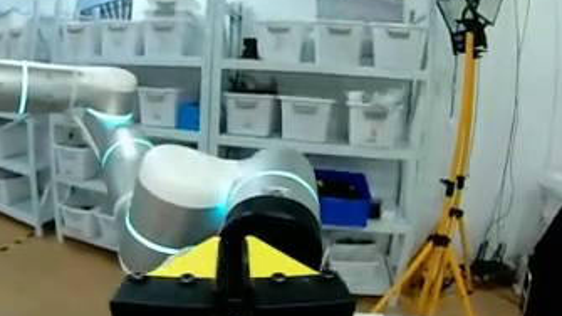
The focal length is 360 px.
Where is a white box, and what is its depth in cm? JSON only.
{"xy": [252, 113], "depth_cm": 192.1}
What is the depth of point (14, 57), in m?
2.297
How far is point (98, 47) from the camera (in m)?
2.192
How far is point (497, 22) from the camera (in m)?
1.907
